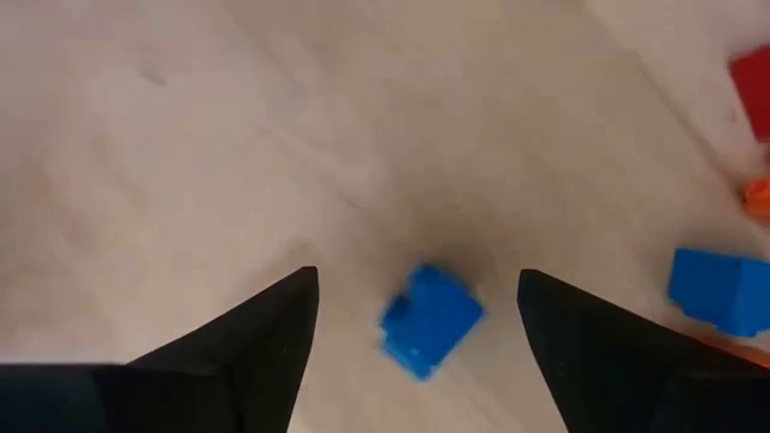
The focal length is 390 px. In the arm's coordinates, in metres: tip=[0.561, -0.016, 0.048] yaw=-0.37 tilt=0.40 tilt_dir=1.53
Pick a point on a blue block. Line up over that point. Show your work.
Blue block: at (431, 314)
Spot straight below the gripper: (428, 273)
Gap right in the image ~ 0.001 m
Gap up in the image ~ -0.014 m
Image right, in the arm's axes = (cos(yaw), sin(yaw)) = (cos(-0.37), sin(-0.37)) = (0.932, -0.362)
Image up, in the arm's axes = (-sin(yaw), cos(yaw)) = (0.362, 0.932)
Move = gap right * image right + gap up * image up = 0.001 * (0.932, -0.362) + (-0.014) * (0.362, 0.932) = (-0.004, -0.013) m
Goal = tip + move = (0.561, -0.016) + (-0.004, -0.013) = (0.557, -0.029) m
Length of the move = sqrt((-0.004)**2 + (-0.013)**2) = 0.014 m
Lined up to begin with (within 0.02 m)? 0.014 < 0.02, so yes
